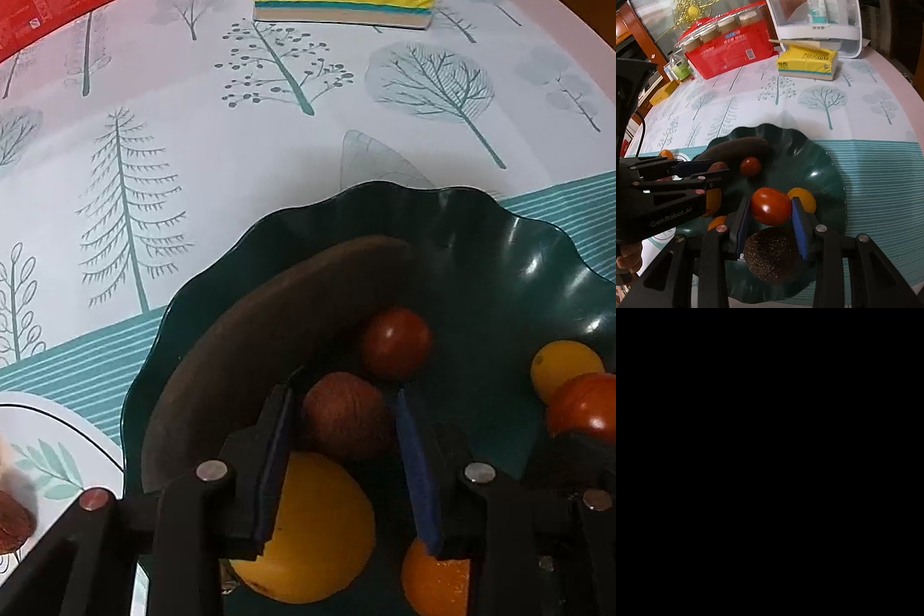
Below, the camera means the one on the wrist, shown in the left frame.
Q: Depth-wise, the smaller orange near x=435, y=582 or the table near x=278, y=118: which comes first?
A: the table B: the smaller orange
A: B
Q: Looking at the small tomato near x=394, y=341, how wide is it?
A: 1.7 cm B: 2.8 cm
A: B
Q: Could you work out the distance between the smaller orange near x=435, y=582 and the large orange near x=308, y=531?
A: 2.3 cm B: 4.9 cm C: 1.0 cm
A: B
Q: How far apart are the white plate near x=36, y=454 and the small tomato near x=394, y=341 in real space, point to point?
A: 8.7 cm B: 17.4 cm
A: B
